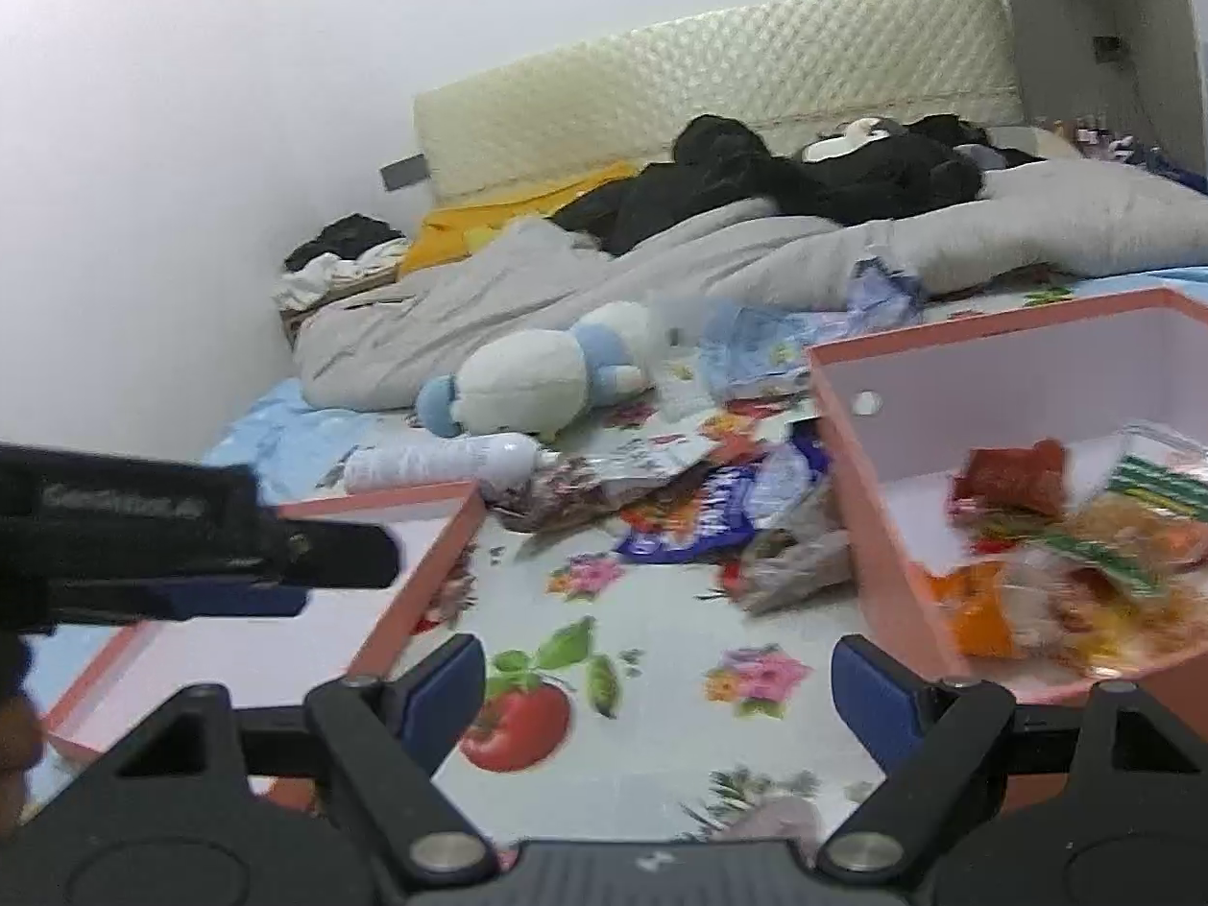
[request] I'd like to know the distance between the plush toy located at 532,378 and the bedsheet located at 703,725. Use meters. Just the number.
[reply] 0.397
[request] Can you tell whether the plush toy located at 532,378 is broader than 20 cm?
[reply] No.
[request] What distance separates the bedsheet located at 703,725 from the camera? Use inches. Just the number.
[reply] 14.3
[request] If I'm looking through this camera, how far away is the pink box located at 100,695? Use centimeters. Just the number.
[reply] 46.8
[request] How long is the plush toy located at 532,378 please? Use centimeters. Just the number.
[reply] 25.2
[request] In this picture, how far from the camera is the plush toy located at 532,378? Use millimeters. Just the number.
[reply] 657
